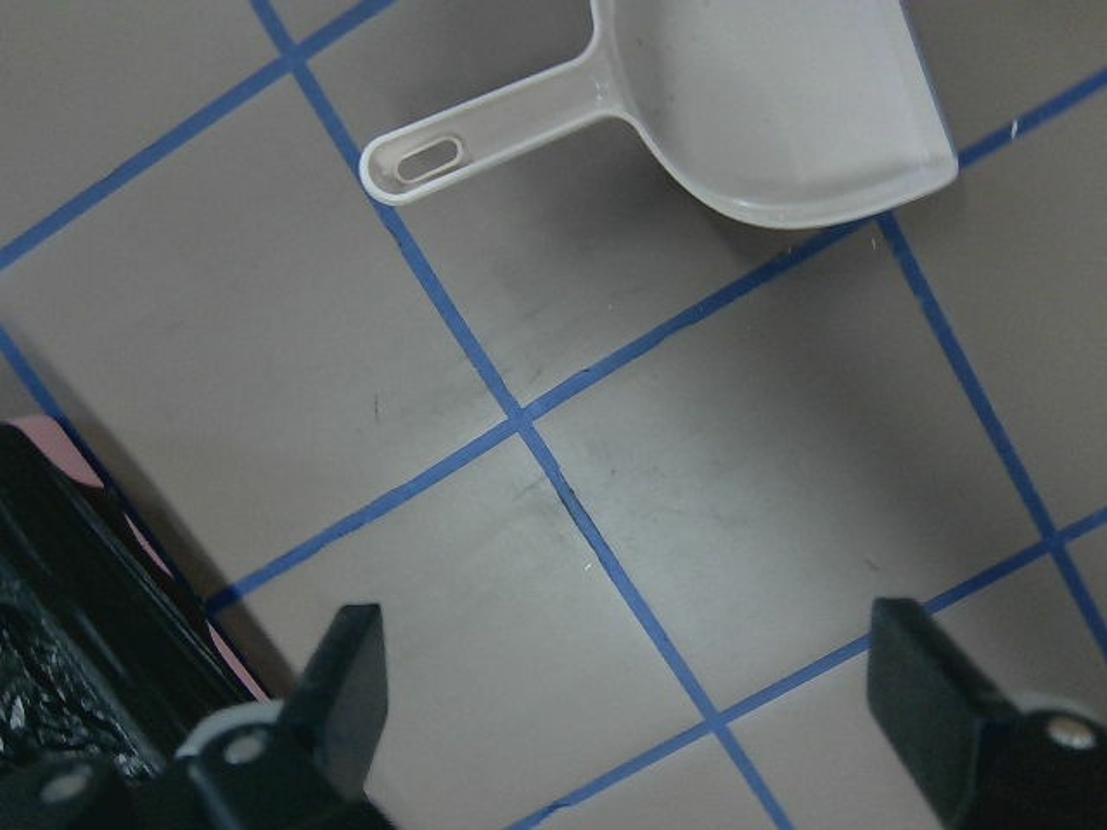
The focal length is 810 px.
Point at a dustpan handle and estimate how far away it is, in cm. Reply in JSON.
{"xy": [493, 128], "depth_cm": 37.5}
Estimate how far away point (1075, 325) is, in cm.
46.6
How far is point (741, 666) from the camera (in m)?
0.514
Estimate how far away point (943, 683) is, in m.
0.115
